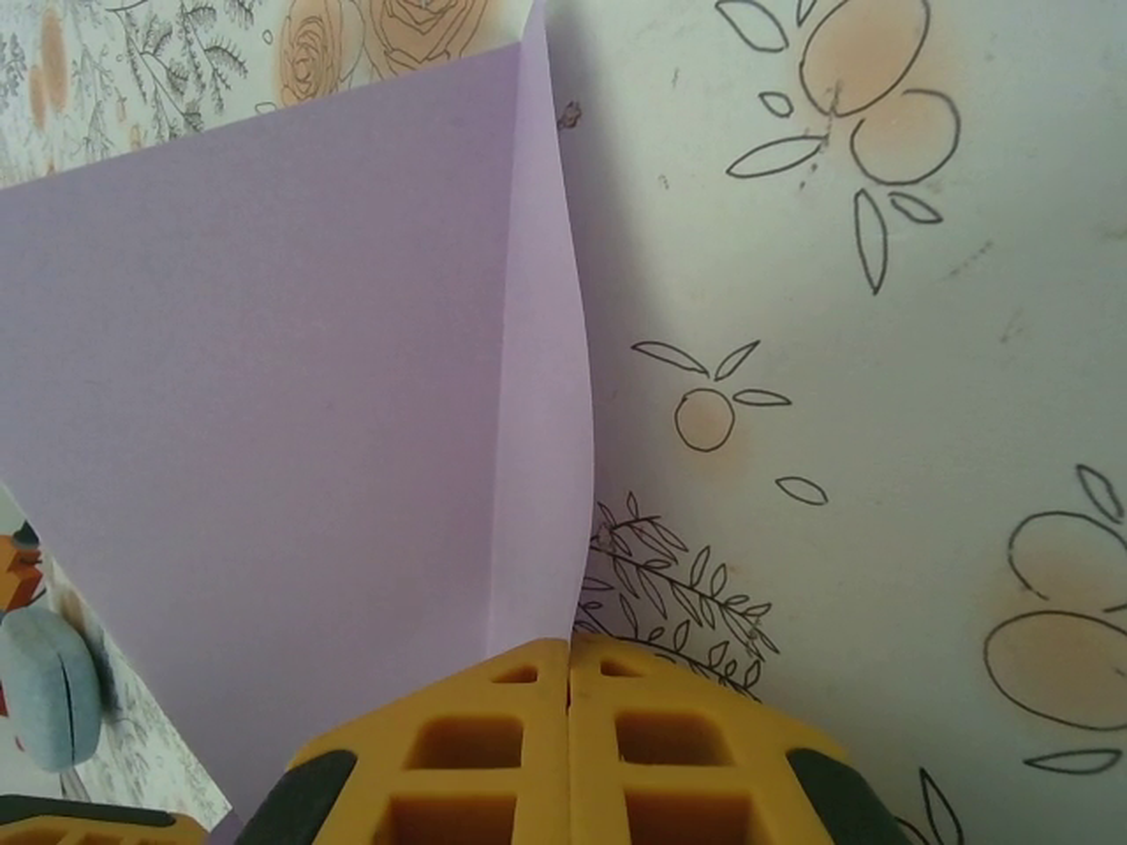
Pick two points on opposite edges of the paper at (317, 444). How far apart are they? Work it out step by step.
Physical size ≈ 7.4 cm
Edges: (39, 530), (585, 362)
Size in the image = √((585 − 39)² + (530 − 362)²) = 571 px
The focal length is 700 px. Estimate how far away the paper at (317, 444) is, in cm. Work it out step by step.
Distance from the camera = focal length × physical size ÷ size in the image = 700 × 7.4 ÷ 571 = 9.1 cm
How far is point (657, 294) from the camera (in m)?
0.088
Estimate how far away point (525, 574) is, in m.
0.102
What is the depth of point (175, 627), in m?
0.098
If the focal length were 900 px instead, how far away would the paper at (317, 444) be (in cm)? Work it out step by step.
Distance from the camera = focal length × physical size ÷ size in the image = 900 × 7.4 ÷ 571 = 11.7 cm
